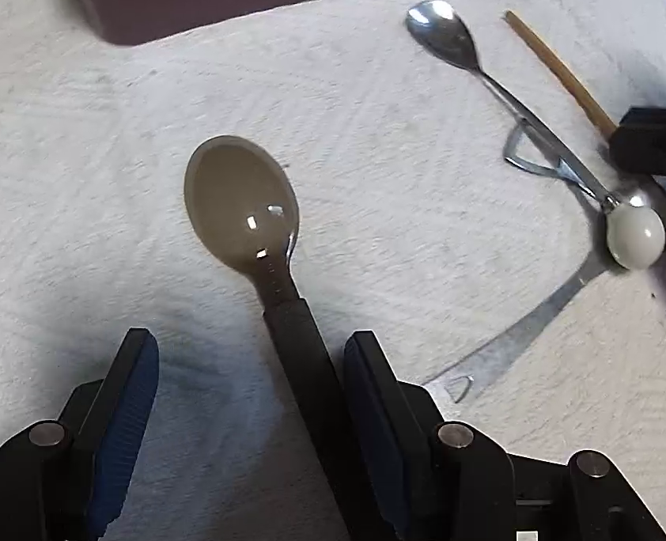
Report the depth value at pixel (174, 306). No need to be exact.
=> 132 mm
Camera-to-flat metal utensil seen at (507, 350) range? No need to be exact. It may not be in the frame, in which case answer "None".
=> 136 mm
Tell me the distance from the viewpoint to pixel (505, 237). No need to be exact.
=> 151 mm
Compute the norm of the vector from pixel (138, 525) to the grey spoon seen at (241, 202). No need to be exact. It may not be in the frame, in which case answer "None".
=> 95 mm
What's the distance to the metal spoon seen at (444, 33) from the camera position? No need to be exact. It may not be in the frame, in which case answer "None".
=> 183 mm
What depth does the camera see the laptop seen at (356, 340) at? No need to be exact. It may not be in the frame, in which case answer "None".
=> None
